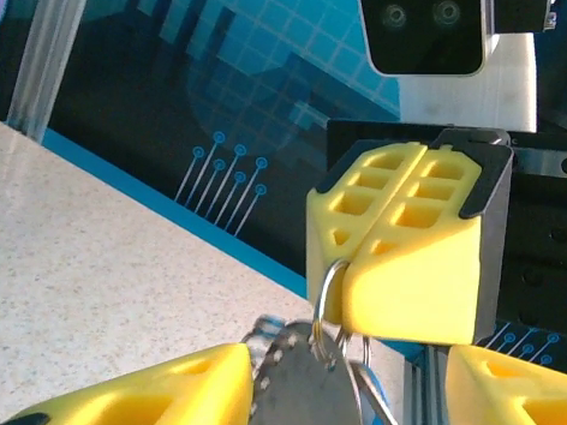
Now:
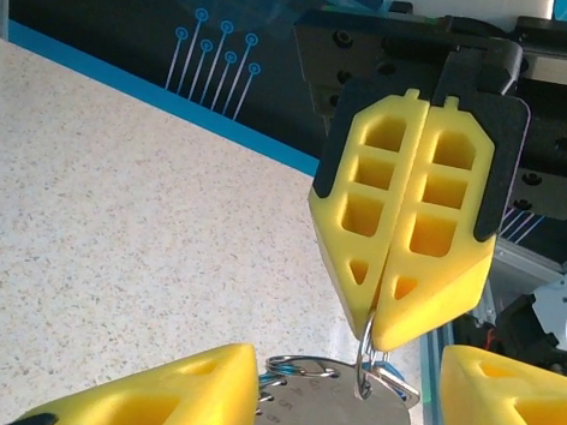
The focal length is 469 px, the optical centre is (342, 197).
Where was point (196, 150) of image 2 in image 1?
[192, 260]
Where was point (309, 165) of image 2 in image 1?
[301, 285]
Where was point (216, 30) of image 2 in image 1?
[230, 152]
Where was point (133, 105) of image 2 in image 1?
[141, 211]
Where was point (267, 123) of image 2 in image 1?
[266, 242]
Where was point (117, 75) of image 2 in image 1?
[132, 183]
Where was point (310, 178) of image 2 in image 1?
[302, 300]
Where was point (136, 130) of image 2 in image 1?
[138, 234]
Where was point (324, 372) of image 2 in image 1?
moved
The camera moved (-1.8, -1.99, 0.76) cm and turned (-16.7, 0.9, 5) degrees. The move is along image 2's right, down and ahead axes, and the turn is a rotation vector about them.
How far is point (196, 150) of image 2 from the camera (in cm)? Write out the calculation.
Same point in image 1: (192, 260)
Lens distortion: small
With the camera's turn undone = (192, 260) rotated by (16.7, -0.9, -5) degrees = (184, 136)
Shift in y = 136 - 150 = -14 px
Pixels from centre = 136 - 197 = -61 px
Depth = (focal length * move down - pixels from centre * move ahead) / shift = (469 * (-1.99) - (-61) * 0.76) / (-14) = (-933.31 - (-46.36)) / (-14) = -886.95 / (-14) = 63.4 cm
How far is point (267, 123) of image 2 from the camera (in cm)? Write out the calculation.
Same point in image 1: (266, 242)
Lens distortion: small
With the camera's turn undone = (266, 242) rotated by (16.7, -0.9, -5) degrees = (256, 111)
Shift in y = 111 - 123 = -12 px
Pixels from centre = 111 - 197 = -86 px
Depth = (focal length * move down - pixels from centre * move ahead) / shift = (469 * (-1.99) - (-86) * 0.76) / (-12) = (-933.31 - (-65.36)) / (-12) = -867.95 / (-12) = 72.3 cm
